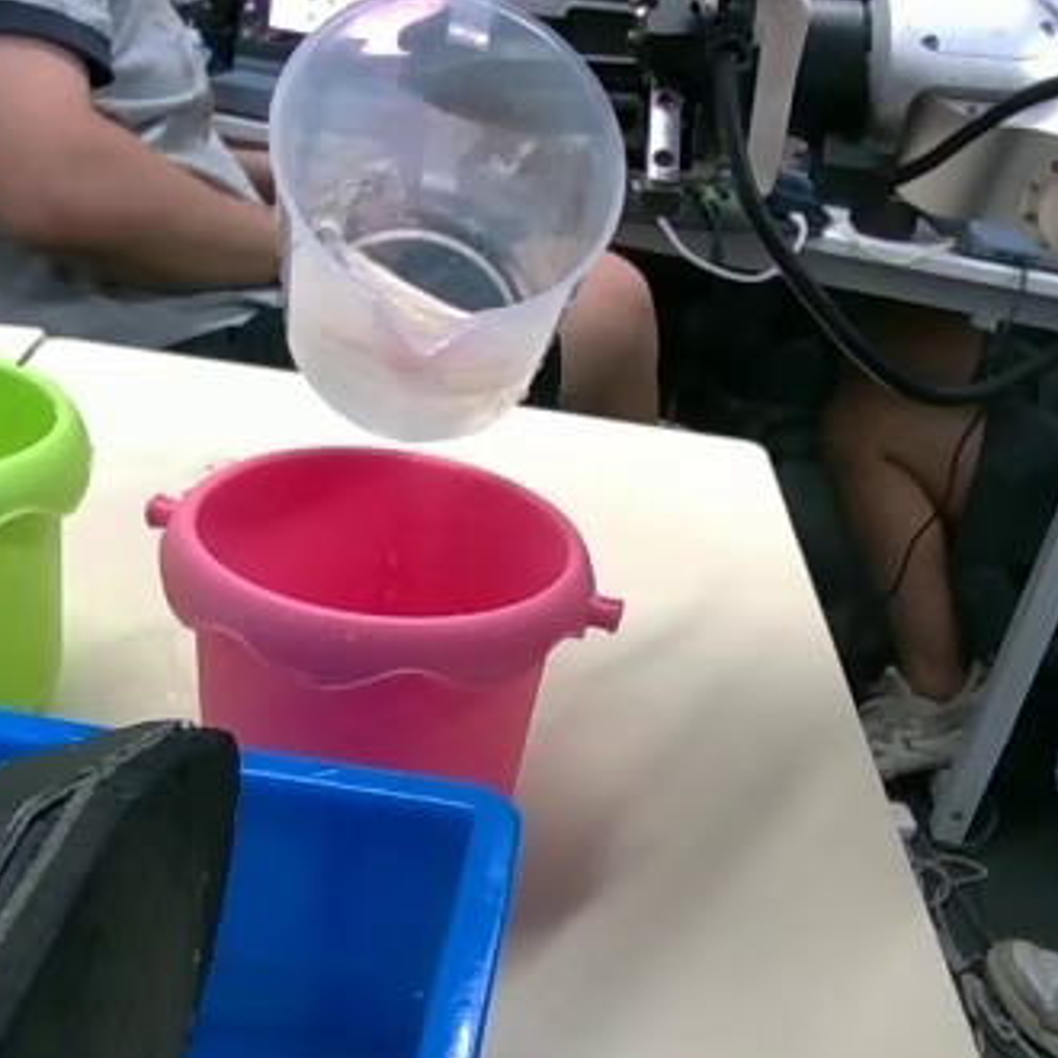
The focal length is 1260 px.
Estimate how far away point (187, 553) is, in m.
0.321
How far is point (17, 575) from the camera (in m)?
0.358
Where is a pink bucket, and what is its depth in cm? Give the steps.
Position in the image: (360, 652)
Edge pixels: (161, 568), (561, 639)
Size in pixels = √((561 - 161)² + (639 - 568)²) = 406 px
Actual size ≈ 10.4 cm
Depth = focal length · actual size / size in pixels = 1260 · 10.4 / 406 = 32.3 cm
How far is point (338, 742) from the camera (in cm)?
33.0
